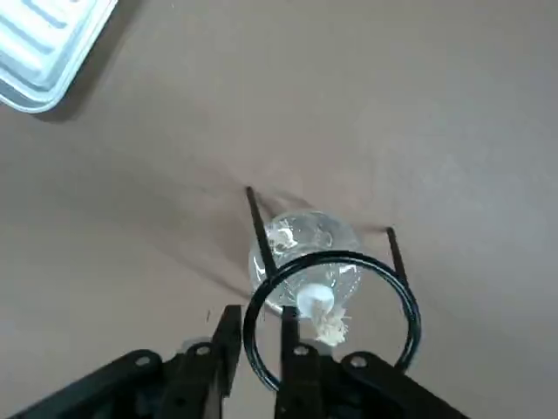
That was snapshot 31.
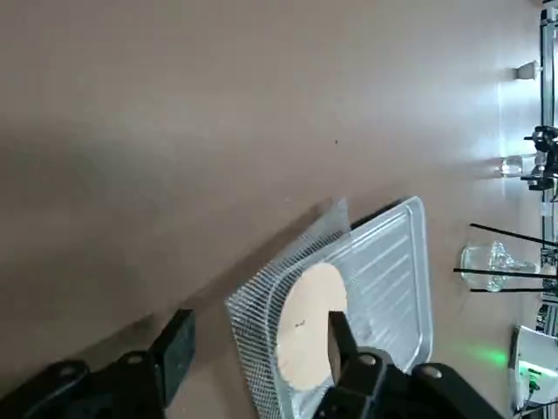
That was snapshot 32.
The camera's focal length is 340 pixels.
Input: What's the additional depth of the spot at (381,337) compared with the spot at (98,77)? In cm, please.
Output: 18.9
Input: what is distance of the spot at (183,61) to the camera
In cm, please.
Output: 16.6
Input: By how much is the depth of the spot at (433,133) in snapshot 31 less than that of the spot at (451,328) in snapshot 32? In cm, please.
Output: 25.1
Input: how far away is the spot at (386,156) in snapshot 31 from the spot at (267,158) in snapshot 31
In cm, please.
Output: 9.1
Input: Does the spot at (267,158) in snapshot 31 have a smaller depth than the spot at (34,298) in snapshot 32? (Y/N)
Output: N
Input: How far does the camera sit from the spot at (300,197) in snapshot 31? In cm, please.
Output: 26.5
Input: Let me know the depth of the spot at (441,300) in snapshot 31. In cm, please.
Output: 28.8
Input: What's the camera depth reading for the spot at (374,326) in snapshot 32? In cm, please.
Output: 31.5
